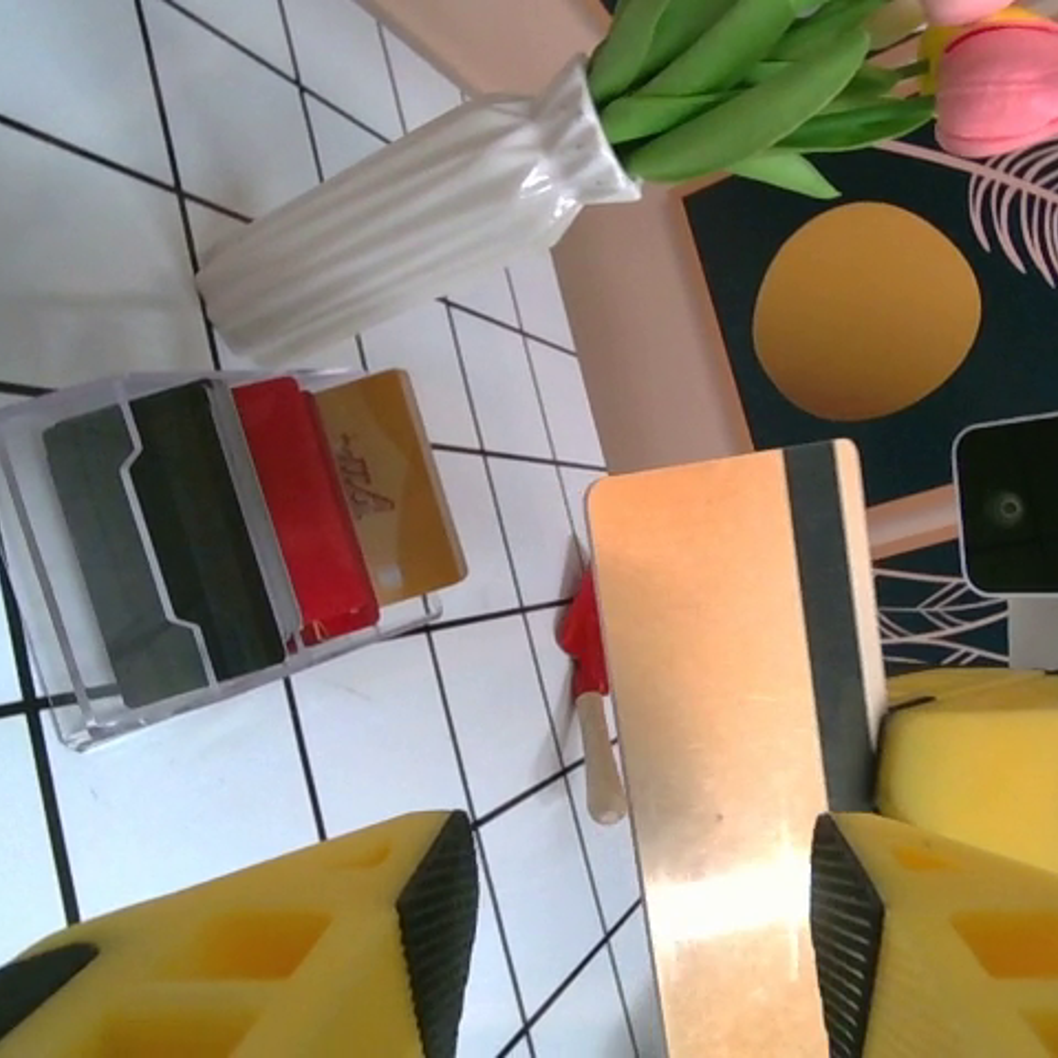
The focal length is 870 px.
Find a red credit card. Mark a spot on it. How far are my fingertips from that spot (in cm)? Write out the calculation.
Where the fingertips would meet: pixel (643, 851), depth ≈ 9.4 cm
Red credit card: pixel (289, 446), depth ≈ 29.6 cm
Ahead = object depth - fingertip depth = 29.6 - 9.4 = 20.2 cm
Right of the fingertips ≈ -11.7 cm
Down from the fingertips ≈ -6.4 cm
Straight-line distance = √(ahead² + right² + down²) = √(20.2² + (-11.7)² + (-6.4)²) = 24.2 cm
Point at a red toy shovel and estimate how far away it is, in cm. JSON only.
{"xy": [578, 638], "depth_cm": 57.7}
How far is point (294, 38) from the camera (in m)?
0.475
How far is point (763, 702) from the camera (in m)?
0.119
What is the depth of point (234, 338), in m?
0.364
